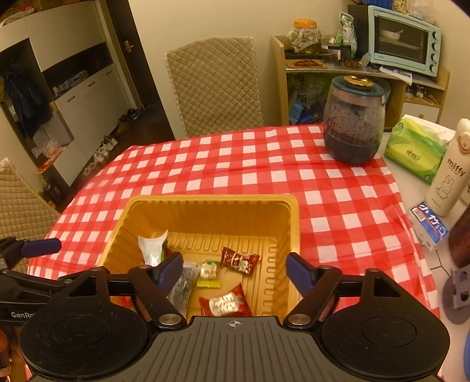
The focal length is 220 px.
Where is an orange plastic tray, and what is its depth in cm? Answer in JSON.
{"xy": [261, 224], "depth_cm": 31.3}
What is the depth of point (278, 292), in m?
0.24
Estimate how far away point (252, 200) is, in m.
0.29
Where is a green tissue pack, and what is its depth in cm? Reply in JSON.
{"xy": [416, 143], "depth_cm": 32.5}
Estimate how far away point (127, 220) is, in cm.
32.2
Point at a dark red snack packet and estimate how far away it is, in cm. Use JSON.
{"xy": [245, 264], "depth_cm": 28.7}
